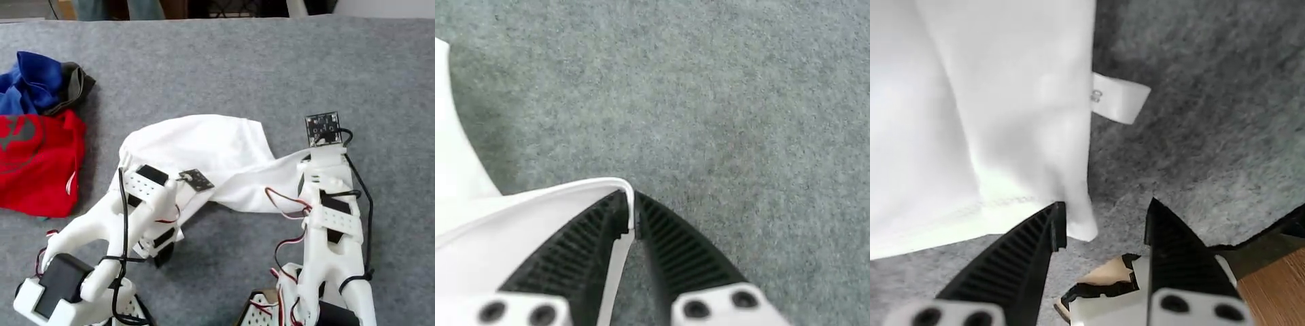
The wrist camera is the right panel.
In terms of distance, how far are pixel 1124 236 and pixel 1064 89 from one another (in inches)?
3.54

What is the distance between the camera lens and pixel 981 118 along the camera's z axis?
0.353 feet

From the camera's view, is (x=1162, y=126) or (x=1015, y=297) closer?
(x=1015, y=297)

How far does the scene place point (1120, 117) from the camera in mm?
111

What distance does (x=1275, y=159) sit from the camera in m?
0.138

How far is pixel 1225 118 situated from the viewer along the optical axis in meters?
0.120

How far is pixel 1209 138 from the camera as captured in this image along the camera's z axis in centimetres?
12.6

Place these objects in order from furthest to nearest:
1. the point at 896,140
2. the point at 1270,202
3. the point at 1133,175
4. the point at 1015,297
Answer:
the point at 1270,202 → the point at 1133,175 → the point at 896,140 → the point at 1015,297

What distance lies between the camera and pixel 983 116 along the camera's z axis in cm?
10.7

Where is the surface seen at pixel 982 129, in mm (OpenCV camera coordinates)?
(-34, -11, 110)

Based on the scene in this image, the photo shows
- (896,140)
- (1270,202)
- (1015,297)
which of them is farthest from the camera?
(1270,202)

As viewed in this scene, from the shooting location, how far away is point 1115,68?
0.102 meters

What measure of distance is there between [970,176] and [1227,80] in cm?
10.3

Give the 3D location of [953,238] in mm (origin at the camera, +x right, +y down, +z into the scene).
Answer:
(-59, 37, 145)

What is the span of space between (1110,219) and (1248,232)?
0.082 meters

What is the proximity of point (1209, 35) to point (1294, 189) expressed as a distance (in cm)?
10.0

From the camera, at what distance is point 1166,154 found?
0.129 m

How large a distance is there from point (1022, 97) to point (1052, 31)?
23 millimetres

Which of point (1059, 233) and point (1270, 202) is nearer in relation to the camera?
point (1059, 233)

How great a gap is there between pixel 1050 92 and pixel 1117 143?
0.035 m

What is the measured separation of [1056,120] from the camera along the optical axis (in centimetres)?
11.0

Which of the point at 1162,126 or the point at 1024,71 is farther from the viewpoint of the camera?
the point at 1162,126

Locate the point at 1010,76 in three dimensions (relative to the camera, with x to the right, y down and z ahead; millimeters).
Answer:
(-22, -27, 99)
